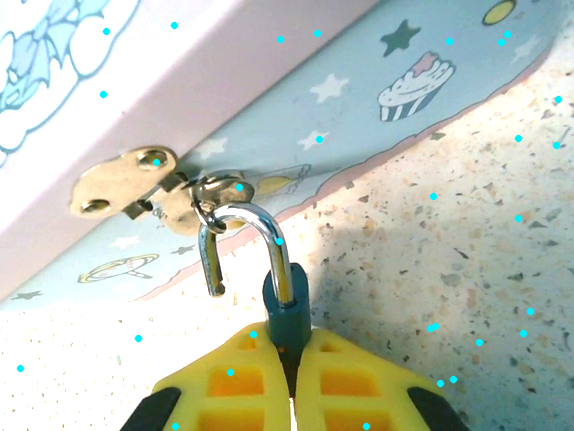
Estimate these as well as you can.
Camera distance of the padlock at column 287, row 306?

7.8 cm

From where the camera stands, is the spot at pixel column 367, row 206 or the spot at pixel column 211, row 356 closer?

the spot at pixel column 211, row 356

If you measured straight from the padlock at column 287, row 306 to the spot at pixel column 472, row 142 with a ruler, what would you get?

6.5 cm

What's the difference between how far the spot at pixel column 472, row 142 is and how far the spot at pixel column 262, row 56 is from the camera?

4.4 cm

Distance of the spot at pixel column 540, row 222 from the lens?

8.3 cm

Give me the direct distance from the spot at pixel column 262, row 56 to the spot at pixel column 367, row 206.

6.6 cm

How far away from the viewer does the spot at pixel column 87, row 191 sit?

5.9 cm

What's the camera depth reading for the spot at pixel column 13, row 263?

7.0 cm

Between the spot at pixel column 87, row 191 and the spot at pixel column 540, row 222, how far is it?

9.7 cm

